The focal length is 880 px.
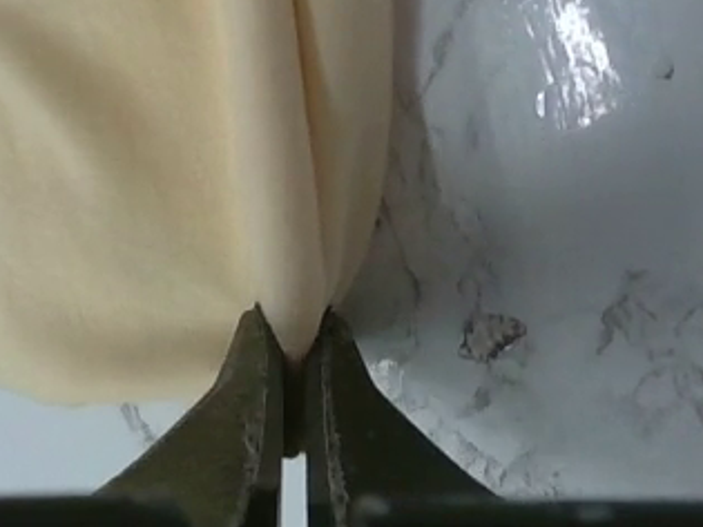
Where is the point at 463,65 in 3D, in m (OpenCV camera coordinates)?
(0.016, -0.028, 0.122)

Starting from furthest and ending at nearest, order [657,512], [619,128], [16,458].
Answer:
[16,458] → [619,128] → [657,512]

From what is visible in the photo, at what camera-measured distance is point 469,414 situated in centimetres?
14.6

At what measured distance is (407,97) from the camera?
12.9 cm

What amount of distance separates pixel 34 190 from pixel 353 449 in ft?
0.35

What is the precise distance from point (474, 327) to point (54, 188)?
0.09 meters

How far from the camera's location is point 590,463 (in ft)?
0.45

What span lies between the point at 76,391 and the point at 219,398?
9.7 cm

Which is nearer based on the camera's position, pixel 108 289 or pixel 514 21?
pixel 514 21

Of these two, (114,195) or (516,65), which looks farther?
(114,195)

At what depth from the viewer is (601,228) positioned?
120mm

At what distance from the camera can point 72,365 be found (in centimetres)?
18.5

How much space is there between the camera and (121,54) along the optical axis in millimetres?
147

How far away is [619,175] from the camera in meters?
0.12

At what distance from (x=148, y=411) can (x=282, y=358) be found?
85mm

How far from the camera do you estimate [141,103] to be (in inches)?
5.87

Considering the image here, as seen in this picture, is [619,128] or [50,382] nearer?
[619,128]

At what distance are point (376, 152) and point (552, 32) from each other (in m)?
0.03

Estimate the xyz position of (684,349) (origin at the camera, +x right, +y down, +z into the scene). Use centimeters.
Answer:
(4.5, 1.1, 12.0)

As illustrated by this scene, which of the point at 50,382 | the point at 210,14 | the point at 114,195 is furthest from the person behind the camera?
the point at 50,382

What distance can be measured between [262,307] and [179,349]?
0.107 feet

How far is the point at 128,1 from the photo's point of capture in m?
0.14

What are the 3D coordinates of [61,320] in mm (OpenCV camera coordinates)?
(-61, 12, 180)
